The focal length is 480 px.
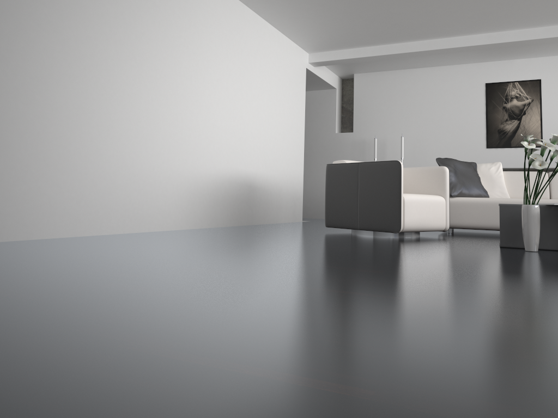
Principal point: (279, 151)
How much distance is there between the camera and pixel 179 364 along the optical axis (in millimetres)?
826

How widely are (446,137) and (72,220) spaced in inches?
231

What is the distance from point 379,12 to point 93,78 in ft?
11.3

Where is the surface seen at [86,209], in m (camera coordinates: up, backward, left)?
(-0.41, -3.37, 1.35)

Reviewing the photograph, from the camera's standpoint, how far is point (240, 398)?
0.69m

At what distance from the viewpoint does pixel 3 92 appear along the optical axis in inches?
111

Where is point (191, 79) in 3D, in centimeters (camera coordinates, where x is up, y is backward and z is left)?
(68, -452, 82)

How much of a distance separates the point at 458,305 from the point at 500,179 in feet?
14.5

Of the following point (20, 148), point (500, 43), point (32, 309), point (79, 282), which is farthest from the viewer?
point (500, 43)

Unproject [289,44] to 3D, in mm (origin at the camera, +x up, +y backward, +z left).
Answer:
(1463, -6576, -146)

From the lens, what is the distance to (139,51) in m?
3.89

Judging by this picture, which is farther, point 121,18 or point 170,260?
point 121,18

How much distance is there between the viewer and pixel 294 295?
147cm

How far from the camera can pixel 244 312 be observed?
4.04ft

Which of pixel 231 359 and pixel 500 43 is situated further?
pixel 500 43

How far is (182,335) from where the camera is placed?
100 centimetres

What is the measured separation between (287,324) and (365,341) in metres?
0.20

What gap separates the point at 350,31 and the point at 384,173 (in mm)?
2712

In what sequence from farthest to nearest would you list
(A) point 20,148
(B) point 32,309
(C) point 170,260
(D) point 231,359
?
(A) point 20,148, (C) point 170,260, (B) point 32,309, (D) point 231,359

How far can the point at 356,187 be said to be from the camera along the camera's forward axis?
14.3 feet

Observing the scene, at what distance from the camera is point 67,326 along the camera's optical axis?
3.44 ft

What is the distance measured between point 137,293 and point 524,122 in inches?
274

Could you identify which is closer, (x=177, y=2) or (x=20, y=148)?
(x=20, y=148)
